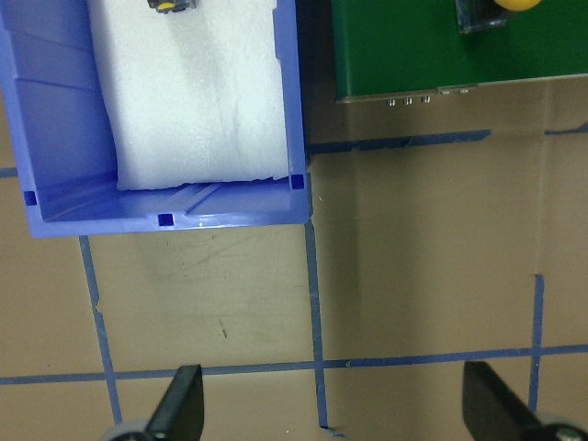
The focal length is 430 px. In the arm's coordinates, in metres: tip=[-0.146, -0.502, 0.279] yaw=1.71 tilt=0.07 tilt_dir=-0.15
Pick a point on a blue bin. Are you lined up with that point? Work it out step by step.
Blue bin: pixel (58, 118)
Where the gripper would land: (315, 228)
Offset right in the image: about -0.199 m
Offset up in the image: about 0.111 m
Image right, in the arm's axes = (cos(yaw), sin(yaw)) = (cos(1.71), sin(1.71)) = (-0.139, 0.990)
Image up, in the arm's axes = (-sin(yaw), cos(yaw)) = (-0.990, -0.139)
Move = offset right * image right + offset up * image up = -0.199 * (-0.139, 0.990) + 0.111 * (-0.990, -0.139) = (-0.082, -0.212) m
Goal = tip + move = (-0.146, -0.502) + (-0.082, -0.212) = (-0.228, -0.714) m
Length of the move = sqrt((-0.082)^2 + (-0.212)^2) = 0.227 m
Lined up (within 0.02 m)? 0.227 >= 0.02, so no
